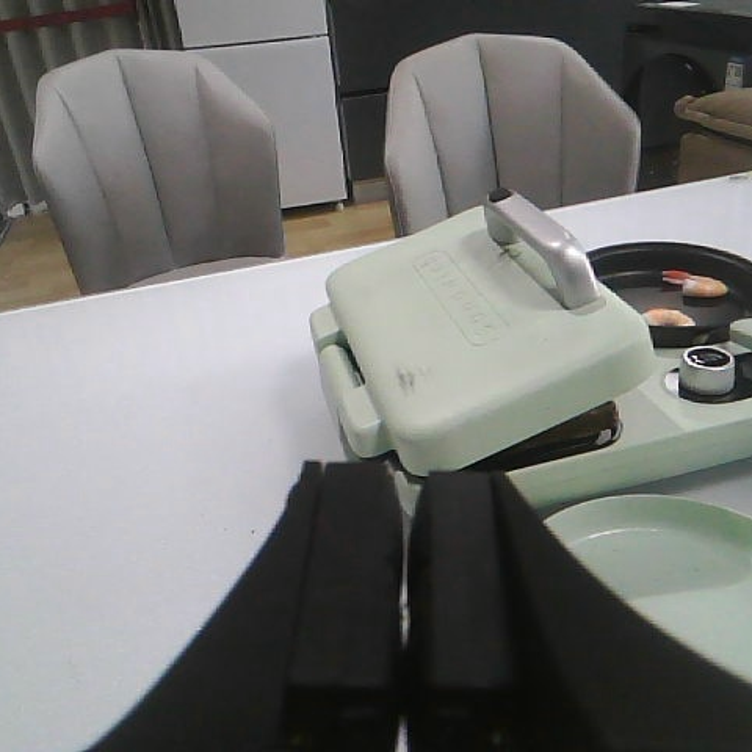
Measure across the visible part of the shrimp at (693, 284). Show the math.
Actual size ≈ 5.2 cm
Edges: (663, 277), (725, 293)
Apparent size = √((725 − 663)² + (293 − 277)²) = 64 px
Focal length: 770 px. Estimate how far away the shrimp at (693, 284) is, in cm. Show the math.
Distance = focal length × actual size / apparent size = 770 × 5.2 / 64 = 62.6 cm
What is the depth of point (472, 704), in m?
0.08
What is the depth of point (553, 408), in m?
0.44
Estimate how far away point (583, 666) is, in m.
0.07
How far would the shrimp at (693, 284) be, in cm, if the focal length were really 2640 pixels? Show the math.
Distance = focal length × actual size / apparent size = 2640 × 5.2 / 64 = 214.5 cm
